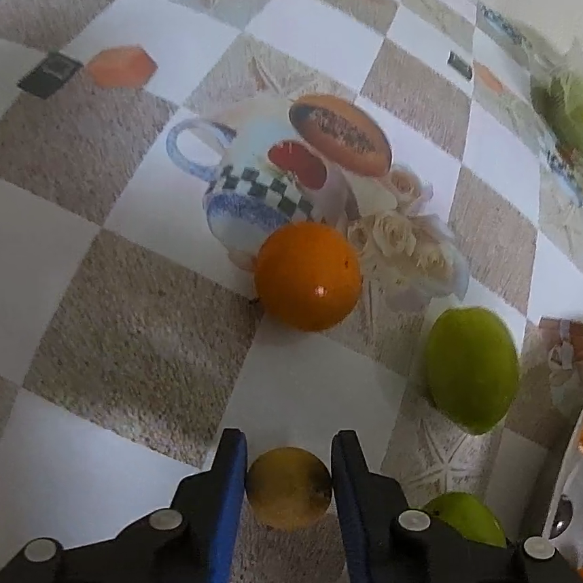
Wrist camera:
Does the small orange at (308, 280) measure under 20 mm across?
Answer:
no
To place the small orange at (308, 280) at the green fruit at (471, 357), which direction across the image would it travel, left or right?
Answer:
right
